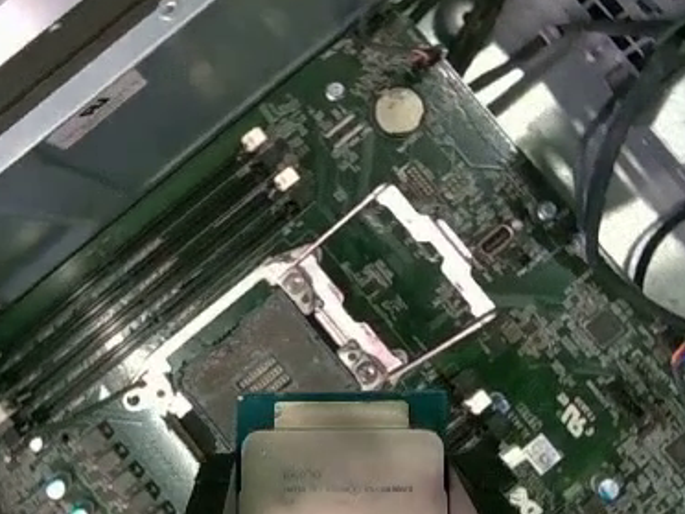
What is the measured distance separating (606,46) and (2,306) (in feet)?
0.919

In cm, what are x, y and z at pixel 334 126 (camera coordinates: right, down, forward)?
(-0.4, -5.5, 30.5)

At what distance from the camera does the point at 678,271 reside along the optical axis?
32.4 cm

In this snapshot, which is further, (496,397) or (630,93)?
(496,397)

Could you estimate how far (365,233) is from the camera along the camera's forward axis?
306 mm

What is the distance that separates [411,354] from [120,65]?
0.188 metres

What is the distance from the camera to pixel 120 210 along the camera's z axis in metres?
0.297

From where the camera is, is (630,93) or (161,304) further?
(161,304)

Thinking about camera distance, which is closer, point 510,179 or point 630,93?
point 630,93

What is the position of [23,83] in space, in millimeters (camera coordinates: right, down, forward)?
(-70, -38, 153)

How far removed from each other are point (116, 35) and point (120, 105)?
5.0 centimetres

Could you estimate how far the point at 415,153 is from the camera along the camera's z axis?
306 millimetres

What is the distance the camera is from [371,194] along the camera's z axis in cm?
30.4

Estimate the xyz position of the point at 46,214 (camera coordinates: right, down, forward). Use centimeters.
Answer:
(-10.1, -1.4, 24.3)

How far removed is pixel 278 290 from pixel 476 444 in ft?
0.329

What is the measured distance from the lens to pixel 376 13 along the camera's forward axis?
0.301m

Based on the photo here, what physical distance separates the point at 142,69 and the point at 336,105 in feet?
0.414

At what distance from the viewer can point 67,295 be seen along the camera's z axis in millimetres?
299

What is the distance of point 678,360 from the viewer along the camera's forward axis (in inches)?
11.52

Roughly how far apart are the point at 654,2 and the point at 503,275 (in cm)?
11.9

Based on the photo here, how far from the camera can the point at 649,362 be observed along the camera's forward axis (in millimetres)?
310
